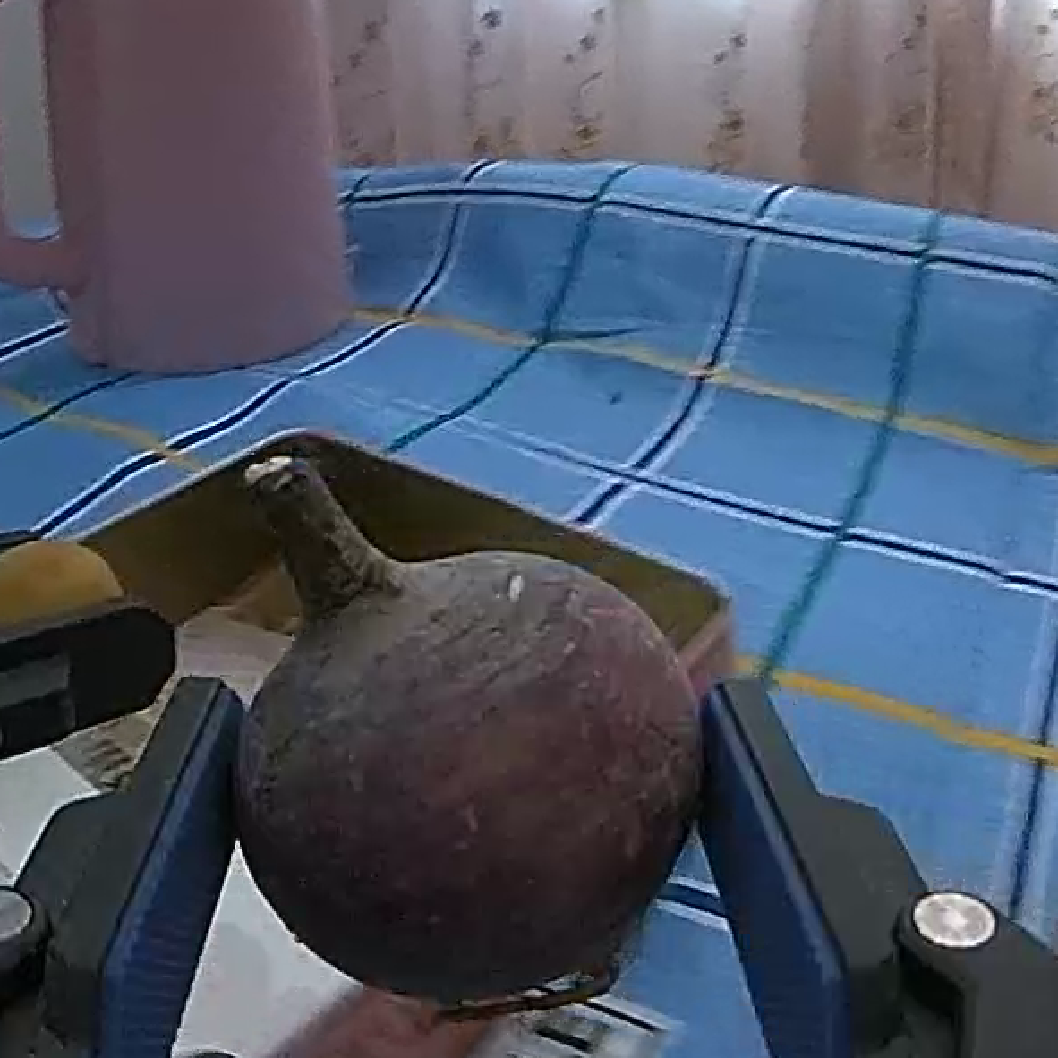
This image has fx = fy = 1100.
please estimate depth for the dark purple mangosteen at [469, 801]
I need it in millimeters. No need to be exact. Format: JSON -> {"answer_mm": 91}
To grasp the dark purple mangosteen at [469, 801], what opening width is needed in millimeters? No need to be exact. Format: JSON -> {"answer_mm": 43}
